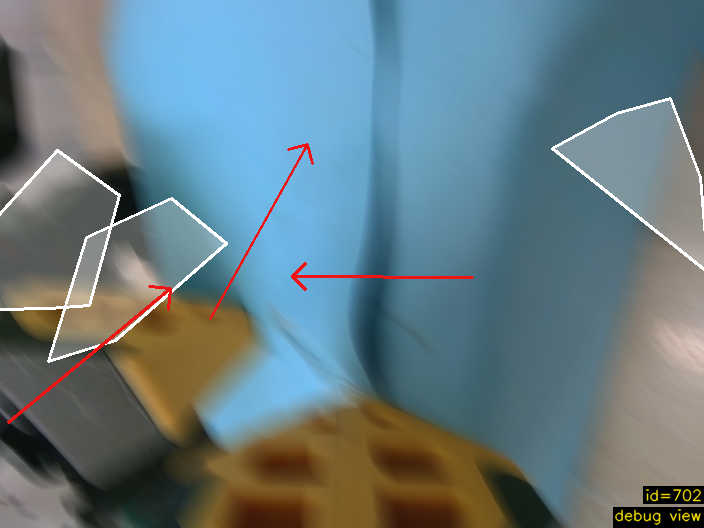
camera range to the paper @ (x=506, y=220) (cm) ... 5.8
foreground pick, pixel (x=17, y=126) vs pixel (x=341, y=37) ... pixel (x=341, y=37)
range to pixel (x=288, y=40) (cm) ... 7.4
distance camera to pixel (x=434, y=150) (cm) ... 5.9
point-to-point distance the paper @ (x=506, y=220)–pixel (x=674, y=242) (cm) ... 6.9
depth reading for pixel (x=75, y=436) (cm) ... 12.1
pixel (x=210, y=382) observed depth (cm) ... 12.5
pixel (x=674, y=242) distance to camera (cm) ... 10.0
